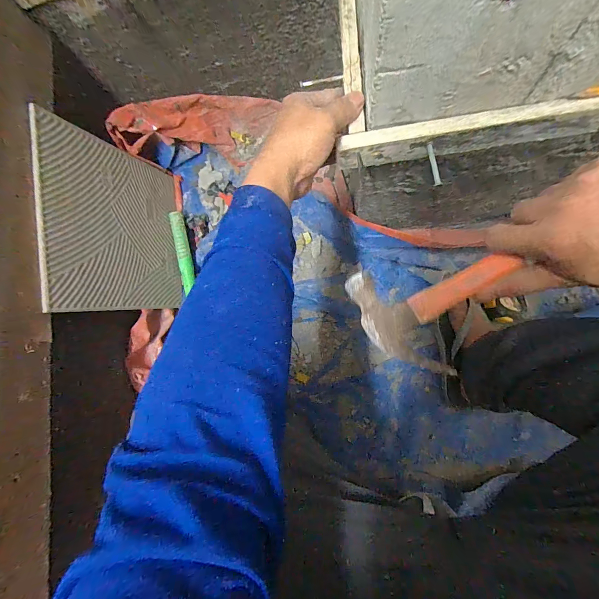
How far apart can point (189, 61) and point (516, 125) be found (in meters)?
0.583

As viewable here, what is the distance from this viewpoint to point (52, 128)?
48.7 cm

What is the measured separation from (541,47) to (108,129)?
2.186 ft

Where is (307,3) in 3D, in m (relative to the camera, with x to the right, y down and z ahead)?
(0.013, -0.478, 0.522)

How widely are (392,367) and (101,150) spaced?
68.1 centimetres

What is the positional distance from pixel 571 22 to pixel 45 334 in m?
0.656

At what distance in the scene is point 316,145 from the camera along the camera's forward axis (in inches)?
11.45

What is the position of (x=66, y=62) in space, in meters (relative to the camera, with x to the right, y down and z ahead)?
(-0.388, -0.393, 0.536)

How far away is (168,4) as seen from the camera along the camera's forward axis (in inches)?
19.90

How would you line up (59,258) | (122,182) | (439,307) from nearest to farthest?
(439,307) → (59,258) → (122,182)

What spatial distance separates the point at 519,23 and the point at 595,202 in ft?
0.442

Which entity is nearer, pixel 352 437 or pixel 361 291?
pixel 361 291

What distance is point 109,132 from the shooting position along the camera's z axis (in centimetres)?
60.8

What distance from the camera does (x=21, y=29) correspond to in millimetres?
468

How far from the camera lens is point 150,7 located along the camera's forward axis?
506 mm

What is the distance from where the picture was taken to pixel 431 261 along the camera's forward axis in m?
0.628

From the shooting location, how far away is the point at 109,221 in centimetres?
56.7

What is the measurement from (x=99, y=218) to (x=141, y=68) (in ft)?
1.003

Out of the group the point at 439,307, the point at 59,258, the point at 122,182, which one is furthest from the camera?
the point at 122,182

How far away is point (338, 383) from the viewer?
686mm

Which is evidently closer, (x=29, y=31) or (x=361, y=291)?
(x=361, y=291)

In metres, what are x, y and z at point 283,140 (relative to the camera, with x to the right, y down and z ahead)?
(-0.014, -0.138, 0.281)

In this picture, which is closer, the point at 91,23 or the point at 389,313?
the point at 389,313
